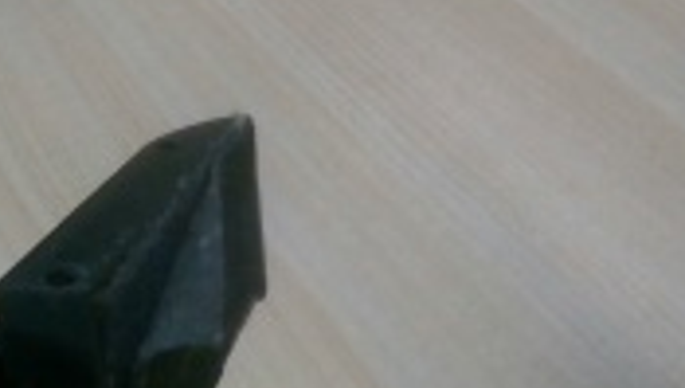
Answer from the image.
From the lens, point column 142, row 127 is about 211 mm away.
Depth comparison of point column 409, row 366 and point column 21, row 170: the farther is point column 21, row 170.
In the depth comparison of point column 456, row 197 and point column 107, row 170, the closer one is point column 456, row 197.
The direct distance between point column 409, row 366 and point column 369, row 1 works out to 95 mm.
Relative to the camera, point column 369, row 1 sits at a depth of 213 mm.
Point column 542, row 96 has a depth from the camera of 186 mm.
